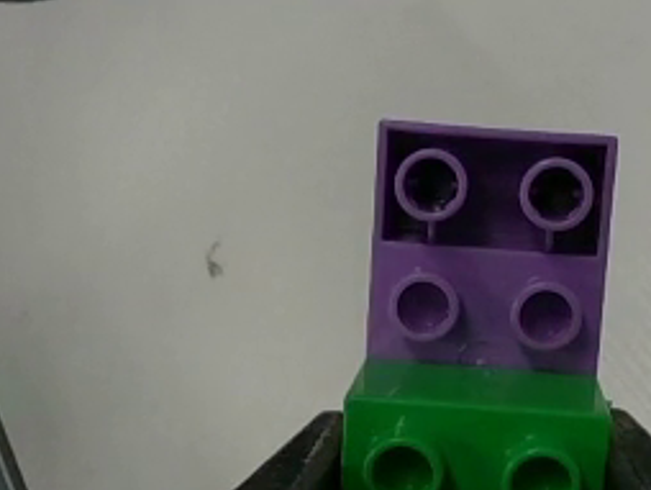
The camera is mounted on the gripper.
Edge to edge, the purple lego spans 1.2 in.
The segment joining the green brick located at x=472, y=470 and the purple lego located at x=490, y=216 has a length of 1.3 in.
